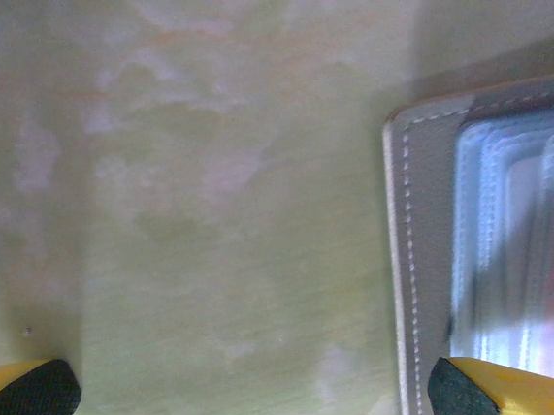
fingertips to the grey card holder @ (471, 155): 6.9cm
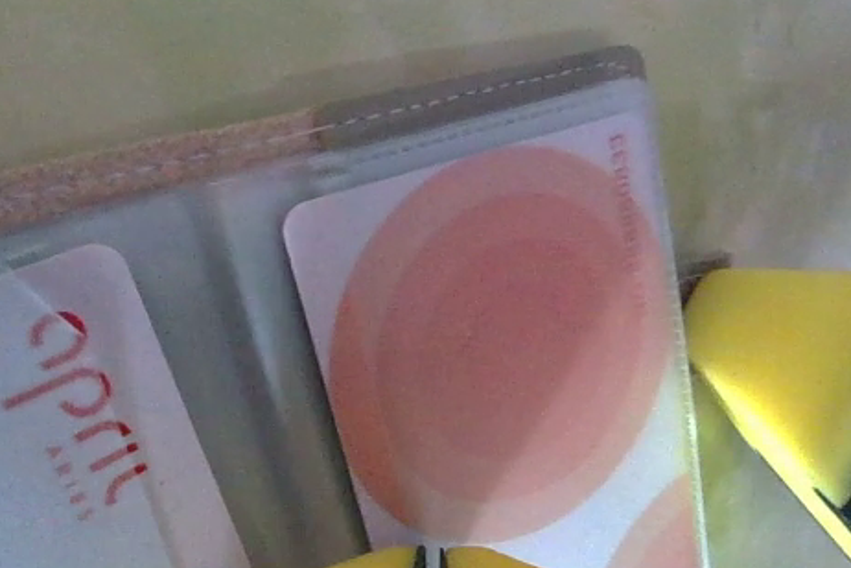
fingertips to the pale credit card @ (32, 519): 4.8cm
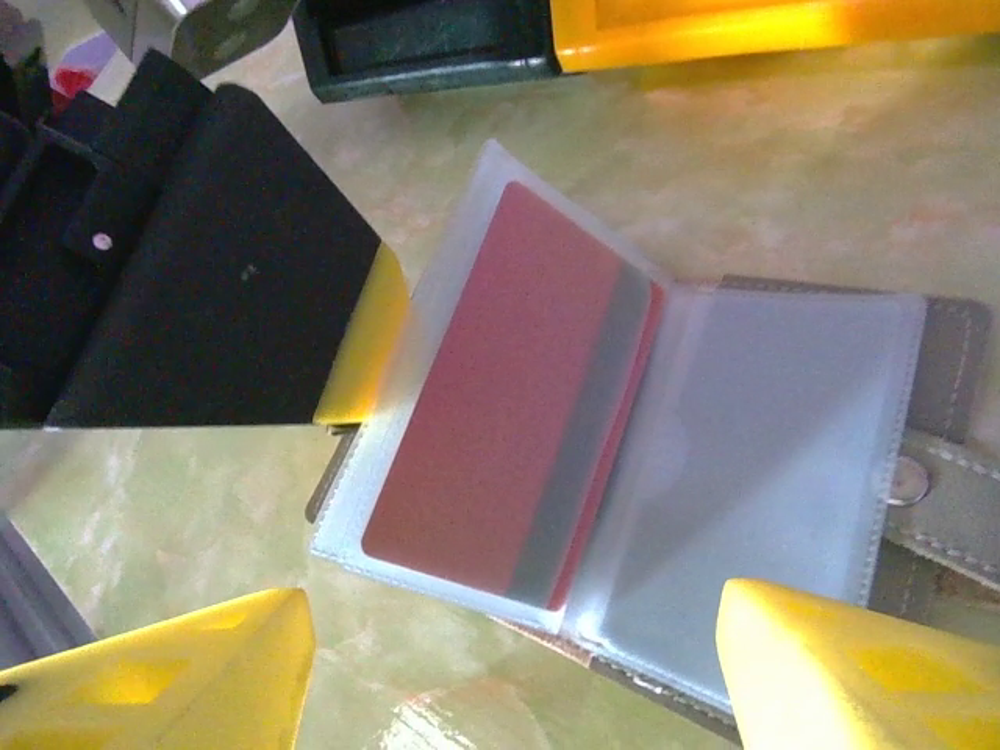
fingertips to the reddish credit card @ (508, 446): 4.3cm
